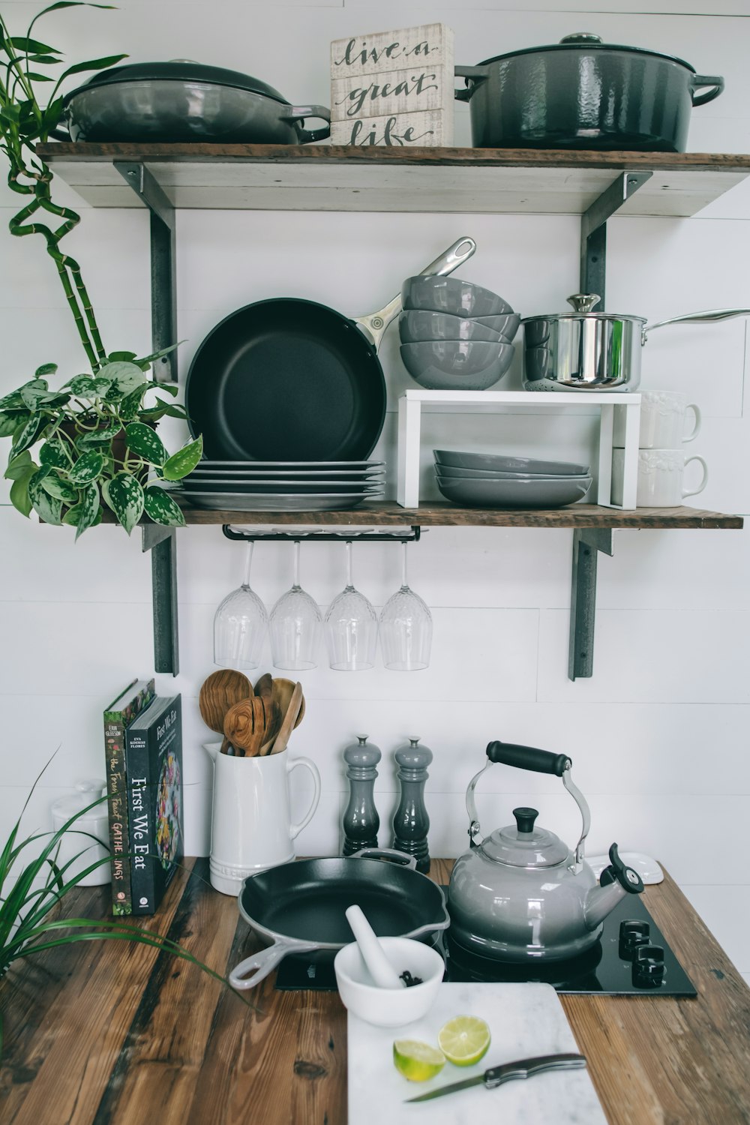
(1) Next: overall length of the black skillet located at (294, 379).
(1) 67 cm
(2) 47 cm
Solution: (2) 47 cm
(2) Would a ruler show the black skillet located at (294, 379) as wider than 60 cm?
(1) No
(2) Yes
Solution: (1) No
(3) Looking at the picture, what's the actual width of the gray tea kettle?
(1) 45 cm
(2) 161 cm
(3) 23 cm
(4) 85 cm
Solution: (3) 23 cm
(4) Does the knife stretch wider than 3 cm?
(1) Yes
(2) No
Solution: (2) No
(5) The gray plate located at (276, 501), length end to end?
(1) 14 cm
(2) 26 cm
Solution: (2) 26 cm
